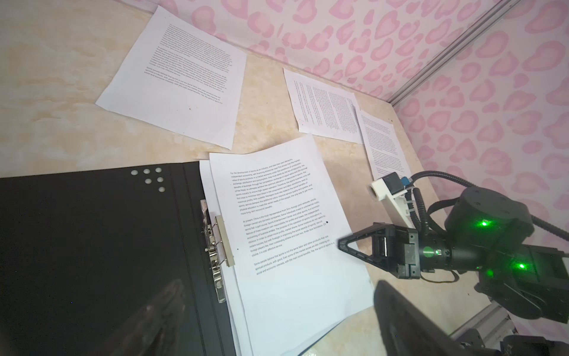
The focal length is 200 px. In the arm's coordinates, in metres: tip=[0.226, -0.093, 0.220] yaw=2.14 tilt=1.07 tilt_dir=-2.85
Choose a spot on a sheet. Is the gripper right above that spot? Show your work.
Sheet: pixel (174, 87)
Where the gripper would land: (200, 301)
Offset right in the picture: about -0.107 m
Offset up in the picture: about 0.327 m
Picture right, in the arm's axes = (cos(yaw), sin(yaw)) = (cos(2.14), sin(2.14)) = (-0.539, 0.842)
Picture up, in the arm's axes = (-sin(yaw), cos(yaw)) = (-0.842, -0.539)
Move = offset right * picture right + offset up * picture up = -0.107 * (-0.539, 0.842) + 0.327 * (-0.842, -0.539) = (-0.218, -0.266) m
Target = tip + move = (0.226, -0.093) + (-0.218, -0.266) = (0.008, -0.359) m
Length of the move = sqrt((-0.218)^2 + (-0.266)^2) = 0.344 m
Lined up (within 0.02 m)? 0.344 >= 0.02, so no
